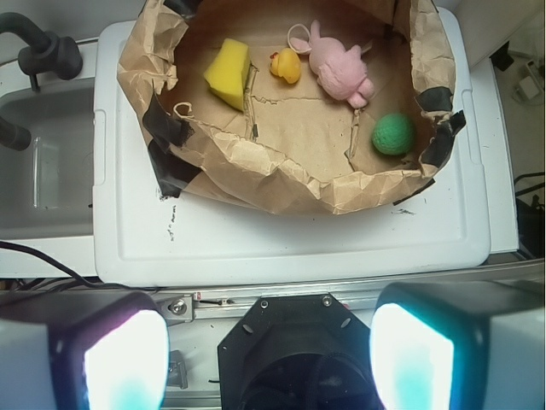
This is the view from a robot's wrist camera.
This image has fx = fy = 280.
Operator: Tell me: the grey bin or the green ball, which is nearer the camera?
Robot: the green ball
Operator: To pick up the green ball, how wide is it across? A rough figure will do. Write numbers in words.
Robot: forty millimetres
